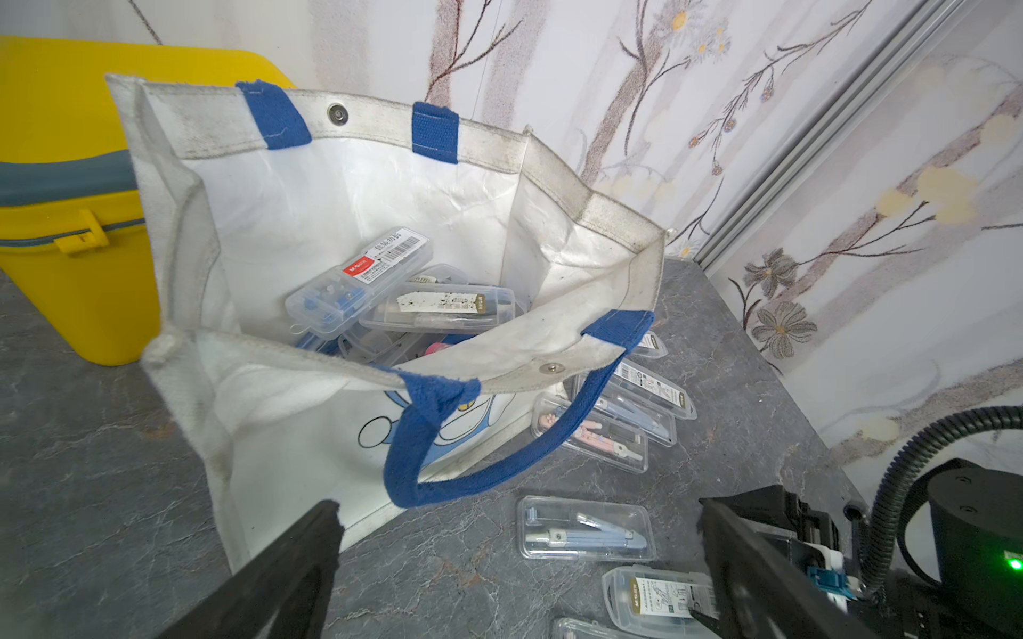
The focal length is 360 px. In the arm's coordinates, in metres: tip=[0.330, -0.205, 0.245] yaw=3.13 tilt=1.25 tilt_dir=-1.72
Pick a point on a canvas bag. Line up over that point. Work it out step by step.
Canvas bag: pixel (288, 205)
Where the gripper would land: (389, 613)
Gap right in the picture ~ -0.131 m
Gap up in the picture ~ 0.179 m
Picture right, in the arm's axes = (cos(yaw), sin(yaw)) = (cos(3.13), sin(3.13)) = (-1.000, 0.012)
Picture up, in the arm's axes = (-sin(yaw), cos(yaw)) = (-0.012, -1.000)
Move = gap right * picture right + gap up * picture up = -0.131 * (-1.000, 0.012) + 0.179 * (-0.012, -1.000) = (0.129, -0.181) m
New position = tip + move = (0.330, -0.205) + (0.129, -0.181) = (0.459, -0.386) m
Length of the move = sqrt(0.129**2 + (-0.181)**2) = 0.222 m
Lined up to begin with (within 0.02 m)? 0.222 >= 0.02, so no
